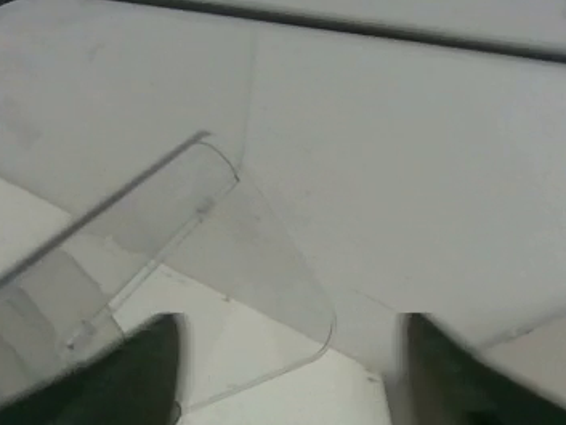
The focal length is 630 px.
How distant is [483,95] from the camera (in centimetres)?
65.2

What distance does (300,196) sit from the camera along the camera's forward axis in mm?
750

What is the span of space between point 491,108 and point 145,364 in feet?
2.04

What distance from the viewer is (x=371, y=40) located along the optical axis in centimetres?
58.7

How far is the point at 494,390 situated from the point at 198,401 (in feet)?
2.30

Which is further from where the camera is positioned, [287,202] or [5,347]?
[287,202]

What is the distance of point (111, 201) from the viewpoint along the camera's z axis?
0.938 ft

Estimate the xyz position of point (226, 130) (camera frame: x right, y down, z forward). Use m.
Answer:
(-0.057, -0.083, 0.657)

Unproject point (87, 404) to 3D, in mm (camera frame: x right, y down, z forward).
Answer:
(-28, 27, 88)

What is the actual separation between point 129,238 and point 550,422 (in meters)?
0.23

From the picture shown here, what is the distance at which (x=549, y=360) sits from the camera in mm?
1055

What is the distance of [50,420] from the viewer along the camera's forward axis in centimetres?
8.3

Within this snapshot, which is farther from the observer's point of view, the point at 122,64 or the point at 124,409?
the point at 122,64

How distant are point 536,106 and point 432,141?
117 millimetres

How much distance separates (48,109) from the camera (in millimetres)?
611

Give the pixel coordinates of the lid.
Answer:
(327, 24)

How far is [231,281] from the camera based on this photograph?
875 millimetres

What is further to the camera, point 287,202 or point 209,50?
point 287,202
